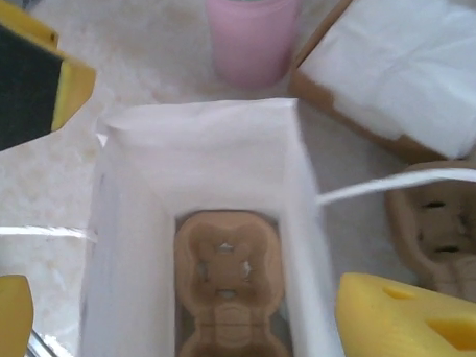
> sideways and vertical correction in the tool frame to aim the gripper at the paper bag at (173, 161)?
6 mm to the left, 73 mm down.
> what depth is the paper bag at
301 mm.
